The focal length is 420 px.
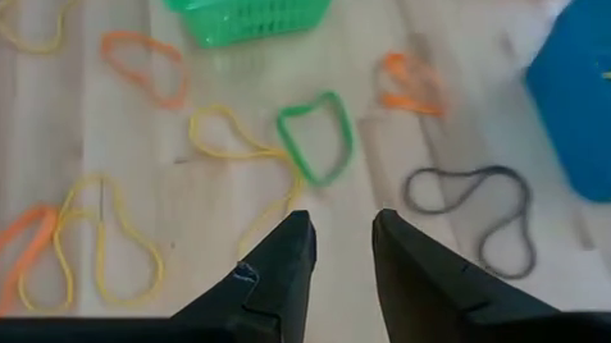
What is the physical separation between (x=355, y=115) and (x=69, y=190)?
18.7 centimetres

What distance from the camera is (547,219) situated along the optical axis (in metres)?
0.264

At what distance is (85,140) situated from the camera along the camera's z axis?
0.876 feet

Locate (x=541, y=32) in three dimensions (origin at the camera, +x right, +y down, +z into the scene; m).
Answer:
(0.181, -0.107, 0.315)

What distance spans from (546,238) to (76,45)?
1.114 feet

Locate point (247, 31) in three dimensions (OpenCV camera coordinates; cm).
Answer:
(-4.0, -9.7, 28.5)

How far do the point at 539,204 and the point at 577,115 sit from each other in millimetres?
59

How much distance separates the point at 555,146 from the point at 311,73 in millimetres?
173

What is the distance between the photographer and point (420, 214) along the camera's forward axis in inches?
10.28

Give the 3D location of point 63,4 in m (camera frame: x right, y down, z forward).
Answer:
(-0.178, -0.123, 0.302)

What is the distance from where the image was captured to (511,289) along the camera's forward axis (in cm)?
6.7

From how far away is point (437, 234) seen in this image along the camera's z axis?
0.257 m

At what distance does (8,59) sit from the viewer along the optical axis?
0.284m

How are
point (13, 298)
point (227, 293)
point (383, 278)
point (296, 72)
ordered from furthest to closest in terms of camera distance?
point (296, 72) > point (13, 298) > point (383, 278) > point (227, 293)

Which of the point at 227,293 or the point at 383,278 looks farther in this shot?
the point at 383,278

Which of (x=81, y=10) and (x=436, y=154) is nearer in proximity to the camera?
(x=436, y=154)

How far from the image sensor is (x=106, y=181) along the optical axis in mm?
259

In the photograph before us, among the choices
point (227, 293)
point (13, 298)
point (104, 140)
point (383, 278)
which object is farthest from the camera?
point (104, 140)

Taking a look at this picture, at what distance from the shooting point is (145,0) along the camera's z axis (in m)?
0.307

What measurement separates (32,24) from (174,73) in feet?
0.367

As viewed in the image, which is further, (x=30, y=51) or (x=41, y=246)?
(x=30, y=51)

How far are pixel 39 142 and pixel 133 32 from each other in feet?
0.325

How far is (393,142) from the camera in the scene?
277mm
